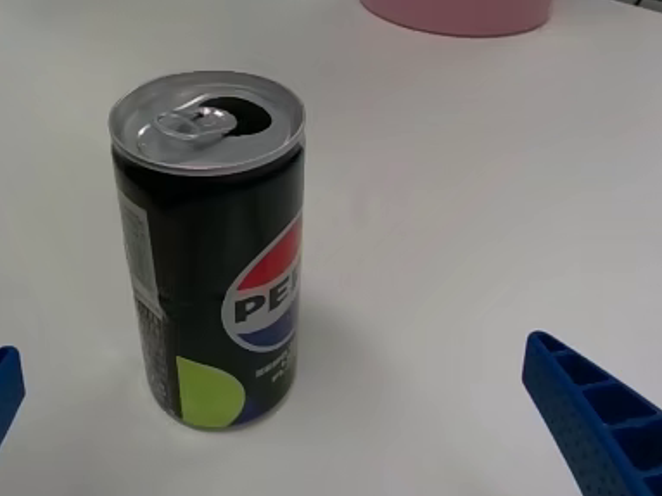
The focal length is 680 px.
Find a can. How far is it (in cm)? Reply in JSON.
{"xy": [208, 272], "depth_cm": 17.7}
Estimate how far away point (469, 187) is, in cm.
32.9
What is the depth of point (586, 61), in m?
0.447
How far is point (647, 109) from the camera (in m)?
0.394
